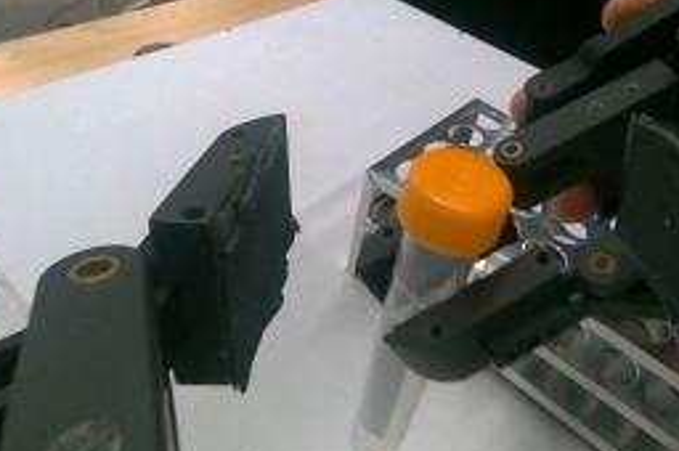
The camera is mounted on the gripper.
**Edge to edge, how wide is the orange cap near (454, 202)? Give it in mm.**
19 millimetres

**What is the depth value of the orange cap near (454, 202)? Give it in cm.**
10.6 centimetres

